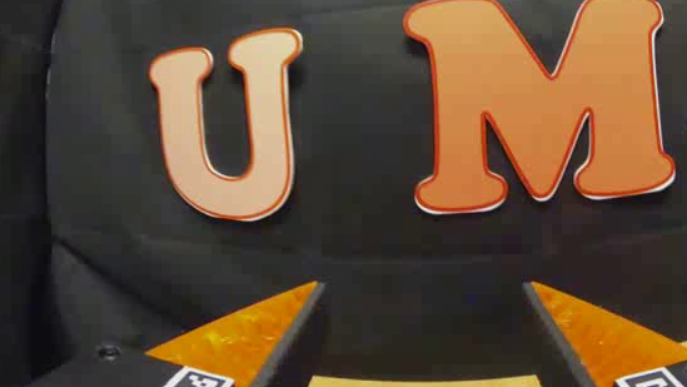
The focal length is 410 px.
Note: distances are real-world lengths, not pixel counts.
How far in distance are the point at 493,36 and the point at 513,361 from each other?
2.036 feet

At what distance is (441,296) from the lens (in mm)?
604

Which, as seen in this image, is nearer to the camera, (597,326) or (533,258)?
(597,326)

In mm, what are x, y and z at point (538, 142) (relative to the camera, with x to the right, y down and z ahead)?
(262, -72, 489)

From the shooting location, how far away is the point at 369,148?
567mm

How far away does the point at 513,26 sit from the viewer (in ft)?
1.519

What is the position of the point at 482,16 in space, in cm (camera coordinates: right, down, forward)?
(18.7, -27.2, 47.3)

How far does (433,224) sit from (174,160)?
0.449m

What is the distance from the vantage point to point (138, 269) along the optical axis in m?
0.724

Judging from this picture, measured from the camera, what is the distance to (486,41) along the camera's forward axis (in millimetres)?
478

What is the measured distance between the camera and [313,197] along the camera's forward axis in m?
0.609

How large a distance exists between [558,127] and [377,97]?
260 mm

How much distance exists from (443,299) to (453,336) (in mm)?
90

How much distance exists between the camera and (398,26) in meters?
0.517

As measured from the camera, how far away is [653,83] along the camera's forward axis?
415mm

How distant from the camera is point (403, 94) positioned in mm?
535

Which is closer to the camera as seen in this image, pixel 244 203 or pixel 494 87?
pixel 494 87

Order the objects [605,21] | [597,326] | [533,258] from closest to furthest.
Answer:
[597,326]
[605,21]
[533,258]

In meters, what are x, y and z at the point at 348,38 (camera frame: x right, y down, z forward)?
(0.002, -0.254, 0.542)

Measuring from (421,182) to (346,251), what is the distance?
0.172 metres

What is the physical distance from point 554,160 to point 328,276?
0.398m

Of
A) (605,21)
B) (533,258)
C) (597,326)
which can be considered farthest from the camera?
(533,258)

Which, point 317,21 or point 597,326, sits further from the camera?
point 317,21
